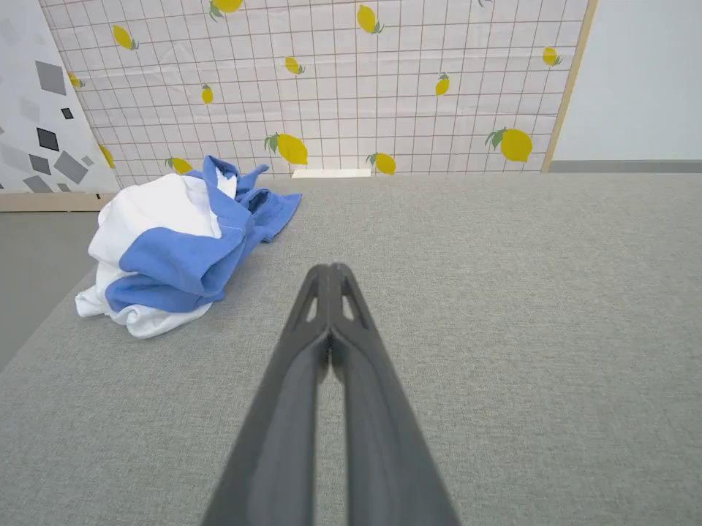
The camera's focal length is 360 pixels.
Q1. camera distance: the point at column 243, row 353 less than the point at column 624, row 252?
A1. Yes.

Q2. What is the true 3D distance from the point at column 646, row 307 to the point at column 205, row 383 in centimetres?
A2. Somewhere around 33.4 cm.

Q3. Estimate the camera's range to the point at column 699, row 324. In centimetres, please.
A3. Somewhere near 27.1 cm.

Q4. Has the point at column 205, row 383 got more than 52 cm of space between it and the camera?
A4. No.

